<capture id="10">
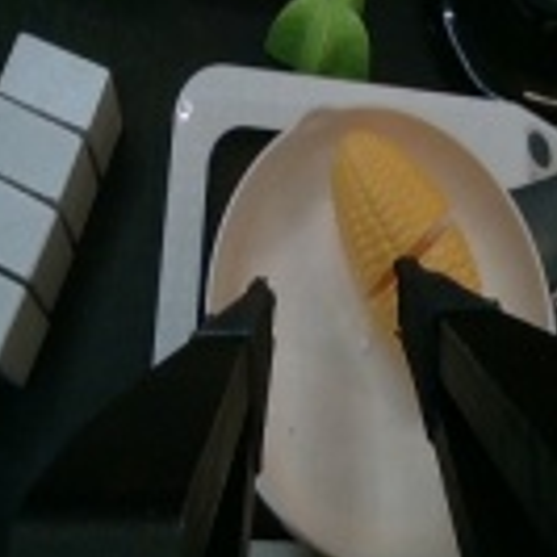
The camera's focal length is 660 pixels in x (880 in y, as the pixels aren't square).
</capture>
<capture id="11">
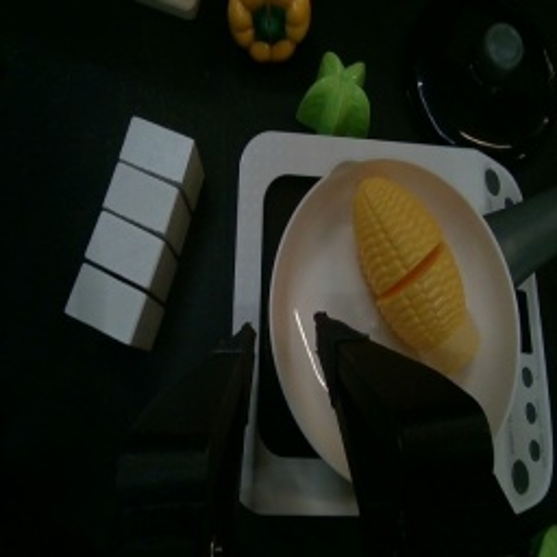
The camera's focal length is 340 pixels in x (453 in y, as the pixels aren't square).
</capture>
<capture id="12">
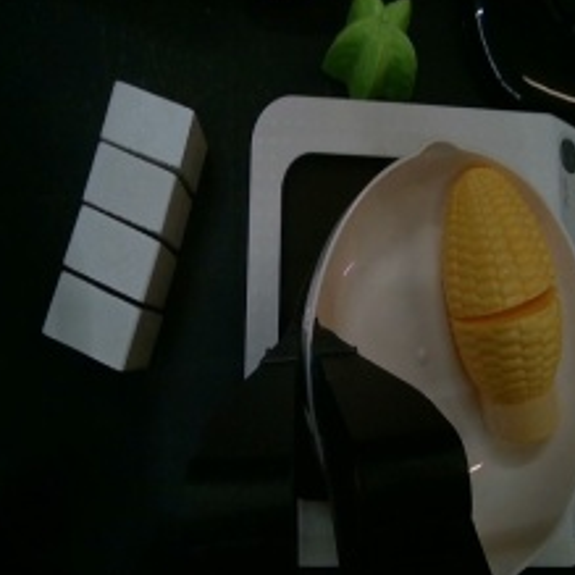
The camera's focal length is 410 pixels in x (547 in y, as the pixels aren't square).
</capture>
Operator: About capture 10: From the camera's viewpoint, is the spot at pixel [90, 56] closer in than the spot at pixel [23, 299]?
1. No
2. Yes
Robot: 1
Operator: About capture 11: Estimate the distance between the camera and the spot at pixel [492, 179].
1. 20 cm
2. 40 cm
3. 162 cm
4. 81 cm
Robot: 1
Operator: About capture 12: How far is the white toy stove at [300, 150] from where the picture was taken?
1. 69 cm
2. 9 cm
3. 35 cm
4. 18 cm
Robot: 4
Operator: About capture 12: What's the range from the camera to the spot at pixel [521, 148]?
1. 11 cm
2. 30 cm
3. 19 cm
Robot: 3
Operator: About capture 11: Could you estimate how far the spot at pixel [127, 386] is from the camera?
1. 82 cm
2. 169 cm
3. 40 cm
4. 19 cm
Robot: 4
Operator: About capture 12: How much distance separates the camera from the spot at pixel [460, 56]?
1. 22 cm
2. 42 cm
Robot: 1
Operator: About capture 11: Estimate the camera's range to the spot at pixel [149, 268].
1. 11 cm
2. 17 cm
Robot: 2
